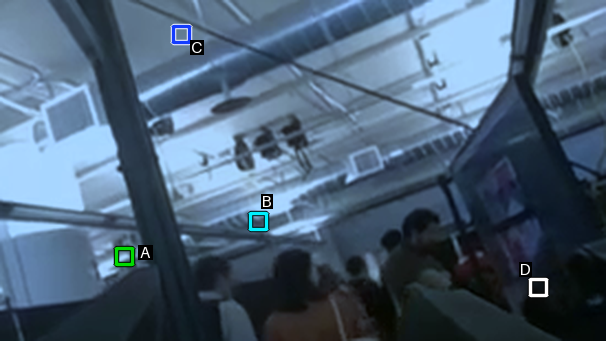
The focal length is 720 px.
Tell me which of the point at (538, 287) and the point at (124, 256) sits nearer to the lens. The point at (538, 287)
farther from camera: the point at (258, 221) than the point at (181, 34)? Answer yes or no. Yes
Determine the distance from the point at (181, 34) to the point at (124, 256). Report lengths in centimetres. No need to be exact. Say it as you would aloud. One hundred sixty-two centimetres
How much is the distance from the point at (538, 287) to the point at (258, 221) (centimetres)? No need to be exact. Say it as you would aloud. Four hundred fifty-one centimetres
